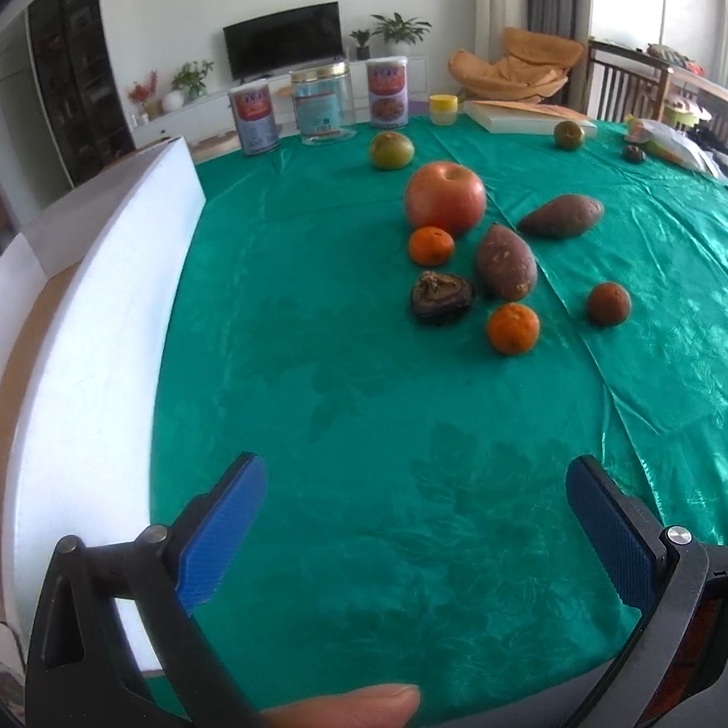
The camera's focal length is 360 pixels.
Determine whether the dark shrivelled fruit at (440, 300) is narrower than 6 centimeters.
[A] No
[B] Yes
[B]
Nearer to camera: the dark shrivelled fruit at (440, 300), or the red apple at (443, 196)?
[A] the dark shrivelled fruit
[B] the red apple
[A]
